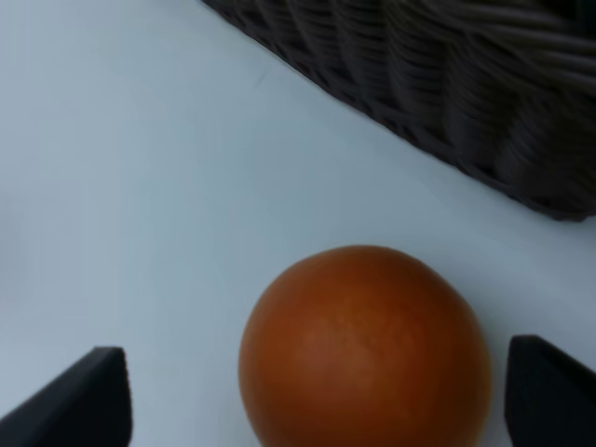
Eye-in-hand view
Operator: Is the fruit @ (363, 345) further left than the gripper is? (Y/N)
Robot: N
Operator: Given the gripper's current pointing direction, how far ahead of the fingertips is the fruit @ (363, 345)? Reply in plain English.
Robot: 0.9 centimetres ahead.
